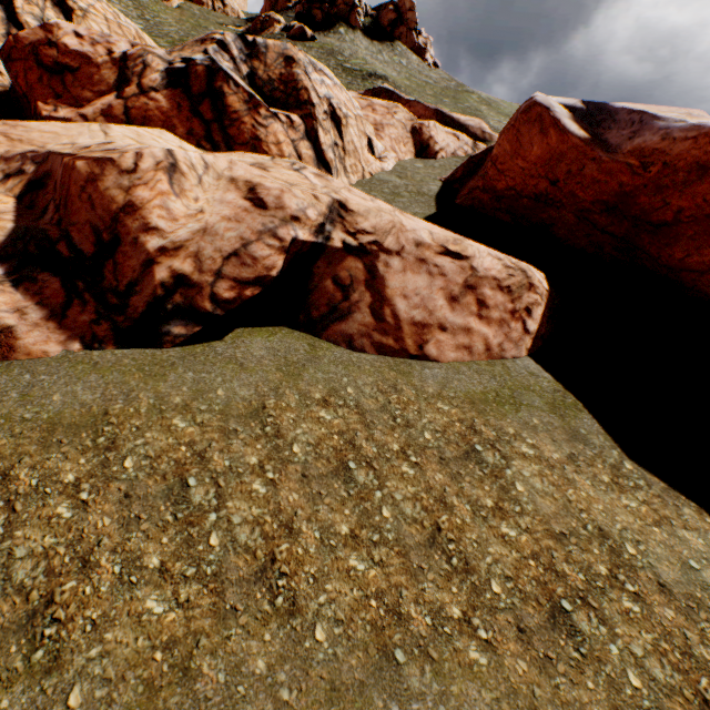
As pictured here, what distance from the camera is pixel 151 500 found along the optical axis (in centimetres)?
603

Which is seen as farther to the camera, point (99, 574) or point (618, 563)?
point (618, 563)

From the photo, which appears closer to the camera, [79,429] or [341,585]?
[341,585]

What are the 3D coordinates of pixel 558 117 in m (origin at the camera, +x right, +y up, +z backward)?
(8.67, 10.14, -15.12)

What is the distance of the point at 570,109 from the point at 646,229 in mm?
6245

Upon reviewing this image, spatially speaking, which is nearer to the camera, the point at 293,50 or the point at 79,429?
the point at 79,429

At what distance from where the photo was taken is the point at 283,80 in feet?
60.5

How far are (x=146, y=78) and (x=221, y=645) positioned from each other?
2117 cm

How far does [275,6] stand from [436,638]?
87.3 metres

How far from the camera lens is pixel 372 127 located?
2605 centimetres

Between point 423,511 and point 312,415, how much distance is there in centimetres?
304

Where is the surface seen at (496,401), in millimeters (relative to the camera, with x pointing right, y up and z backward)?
(3710, -1208, -9312)

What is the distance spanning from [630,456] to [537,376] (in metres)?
2.85

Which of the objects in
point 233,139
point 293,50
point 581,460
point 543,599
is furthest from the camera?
point 293,50

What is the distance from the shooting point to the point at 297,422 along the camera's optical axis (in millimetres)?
7777

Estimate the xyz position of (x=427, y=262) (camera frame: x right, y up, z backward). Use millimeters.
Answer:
(2181, 2781, -10656)

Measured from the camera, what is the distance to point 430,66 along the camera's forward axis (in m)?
59.1

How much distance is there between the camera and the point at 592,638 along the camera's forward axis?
563 centimetres

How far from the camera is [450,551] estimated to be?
249 inches

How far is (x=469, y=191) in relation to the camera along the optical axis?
20.1m

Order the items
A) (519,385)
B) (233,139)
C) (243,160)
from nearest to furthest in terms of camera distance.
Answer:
(519,385), (243,160), (233,139)

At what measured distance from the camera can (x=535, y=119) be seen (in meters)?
15.6

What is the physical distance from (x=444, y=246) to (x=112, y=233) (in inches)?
345
